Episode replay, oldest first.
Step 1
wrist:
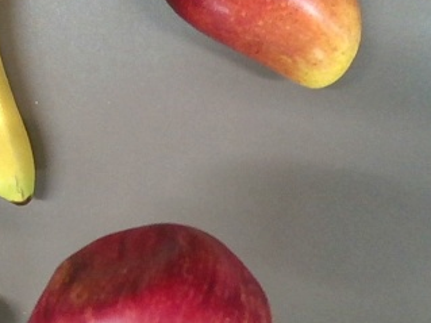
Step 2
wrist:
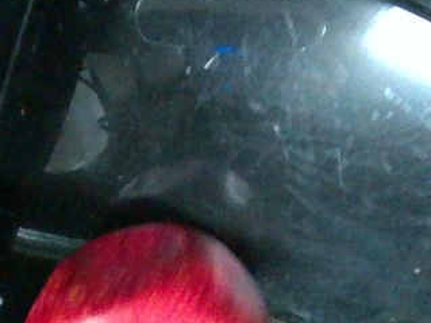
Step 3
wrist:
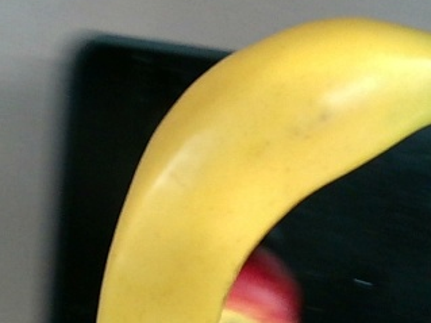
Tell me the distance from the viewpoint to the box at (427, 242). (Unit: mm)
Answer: 308 mm
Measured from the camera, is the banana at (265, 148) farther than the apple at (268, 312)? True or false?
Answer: False
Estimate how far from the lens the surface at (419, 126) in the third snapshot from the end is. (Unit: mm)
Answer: 306 mm
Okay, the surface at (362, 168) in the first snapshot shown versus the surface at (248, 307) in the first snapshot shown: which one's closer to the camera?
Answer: The surface at (248, 307) in the first snapshot shown
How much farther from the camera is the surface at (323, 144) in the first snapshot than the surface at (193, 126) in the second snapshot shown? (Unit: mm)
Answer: 144 mm
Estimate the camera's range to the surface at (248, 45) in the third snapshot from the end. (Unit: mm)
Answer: 253 mm
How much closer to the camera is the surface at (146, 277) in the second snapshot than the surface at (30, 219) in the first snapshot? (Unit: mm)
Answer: 192 mm
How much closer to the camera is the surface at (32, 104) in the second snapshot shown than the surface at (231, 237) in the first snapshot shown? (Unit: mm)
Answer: 159 mm
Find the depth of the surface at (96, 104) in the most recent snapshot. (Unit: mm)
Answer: 304 mm
